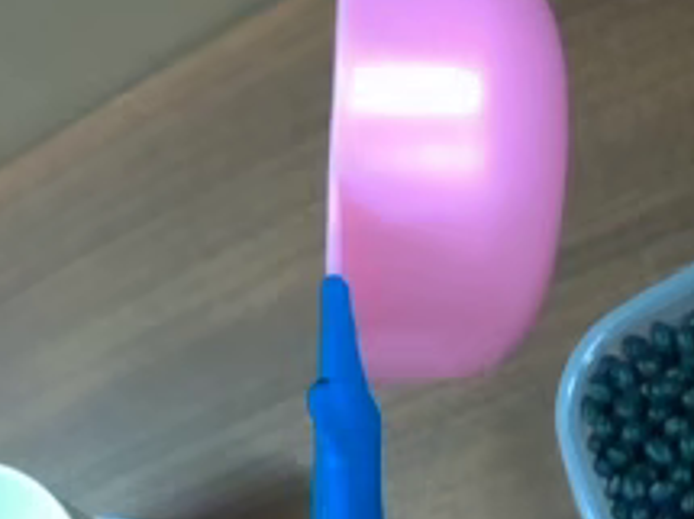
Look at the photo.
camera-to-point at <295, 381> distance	19.1 inches
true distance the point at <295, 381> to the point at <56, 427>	5.6 inches
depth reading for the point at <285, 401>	19.1 inches
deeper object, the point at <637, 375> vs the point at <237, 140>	The point at <237, 140>
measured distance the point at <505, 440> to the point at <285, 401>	4.3 inches
